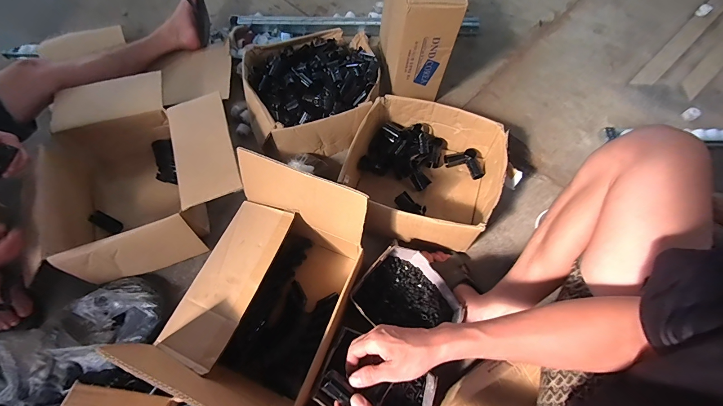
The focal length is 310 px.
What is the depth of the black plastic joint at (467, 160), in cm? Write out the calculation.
Endpoints: (444, 165), (482, 165)
Real span ≈ 10.0 cm
Span in the image = 482 − 444 = 38 px
Distance = focal length × real span / span in the image = 310 × 10.0 / 38 = 81.6 cm
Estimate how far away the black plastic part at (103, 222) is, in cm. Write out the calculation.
Endpoints: (91, 213), (121, 232)
Real span ≈ 9.0 cm
Span in the image = √((121 − 91)² + (232 − 213)²) = 36 px
Distance = focal length × real span / span in the image = 310 × 9.0 / 36 = 77.5 cm
